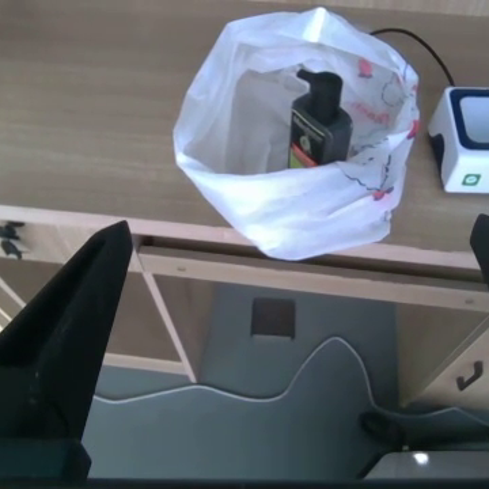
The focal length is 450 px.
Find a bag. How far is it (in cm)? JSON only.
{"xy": [307, 211], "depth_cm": 42.1}
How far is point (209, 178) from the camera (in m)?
0.408
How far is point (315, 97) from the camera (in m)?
0.434
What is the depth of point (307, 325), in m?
1.194
